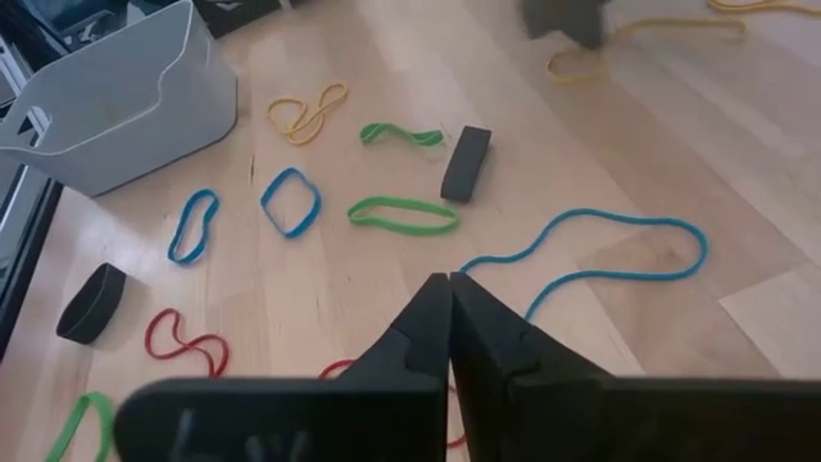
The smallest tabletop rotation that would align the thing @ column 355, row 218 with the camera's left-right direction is 23 degrees.
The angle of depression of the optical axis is 52 degrees.
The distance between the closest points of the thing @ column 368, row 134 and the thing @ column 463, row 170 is 0.9 inches.
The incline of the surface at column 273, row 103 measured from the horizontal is 0 degrees.
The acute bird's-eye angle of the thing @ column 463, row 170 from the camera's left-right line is 67 degrees.
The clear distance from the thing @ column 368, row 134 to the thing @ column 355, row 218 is 2.0 inches.
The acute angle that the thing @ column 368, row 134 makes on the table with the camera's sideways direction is 19 degrees.
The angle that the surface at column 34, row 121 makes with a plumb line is 4 degrees.
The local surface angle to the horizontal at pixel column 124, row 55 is 88 degrees.
